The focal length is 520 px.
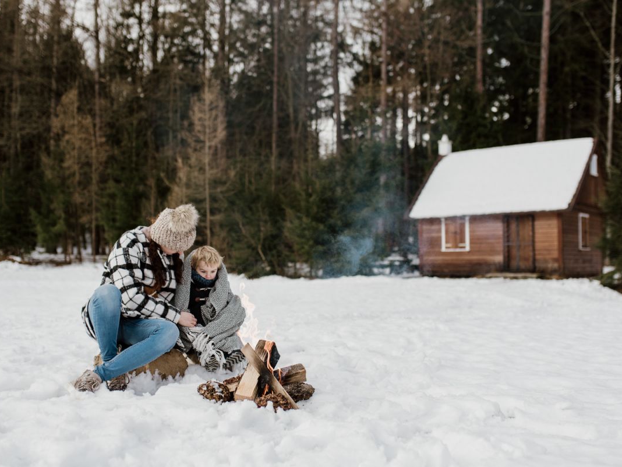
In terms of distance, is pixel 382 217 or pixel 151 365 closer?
pixel 151 365

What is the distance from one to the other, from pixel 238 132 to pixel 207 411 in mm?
28764

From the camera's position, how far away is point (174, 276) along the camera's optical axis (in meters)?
4.43

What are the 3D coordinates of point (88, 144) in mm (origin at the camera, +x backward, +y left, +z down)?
(-25396, 10847, -4338)

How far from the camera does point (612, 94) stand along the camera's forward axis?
24109 millimetres

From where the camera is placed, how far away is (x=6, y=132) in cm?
2791

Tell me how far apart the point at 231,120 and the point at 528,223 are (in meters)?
18.3

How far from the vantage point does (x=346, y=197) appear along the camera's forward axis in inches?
755

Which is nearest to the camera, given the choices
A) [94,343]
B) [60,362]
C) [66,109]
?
[60,362]

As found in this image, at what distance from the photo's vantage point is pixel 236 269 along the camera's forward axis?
20594mm

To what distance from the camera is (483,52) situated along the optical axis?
30.2 m

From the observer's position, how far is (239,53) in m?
29.9

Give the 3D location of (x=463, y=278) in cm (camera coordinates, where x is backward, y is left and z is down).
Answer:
(-1773, -515, 153)

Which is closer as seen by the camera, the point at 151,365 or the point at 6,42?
the point at 151,365

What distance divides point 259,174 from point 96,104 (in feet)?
35.5

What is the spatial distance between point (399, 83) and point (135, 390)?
24.0 metres

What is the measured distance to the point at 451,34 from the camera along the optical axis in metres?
28.3

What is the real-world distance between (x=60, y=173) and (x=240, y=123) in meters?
10.6

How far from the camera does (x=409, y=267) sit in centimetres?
2100

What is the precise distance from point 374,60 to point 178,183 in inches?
567

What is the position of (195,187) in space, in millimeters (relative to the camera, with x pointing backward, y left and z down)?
(-20747, 4589, -1825)

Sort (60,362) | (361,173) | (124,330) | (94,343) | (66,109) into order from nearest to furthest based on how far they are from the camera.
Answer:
(124,330) < (60,362) < (94,343) < (361,173) < (66,109)
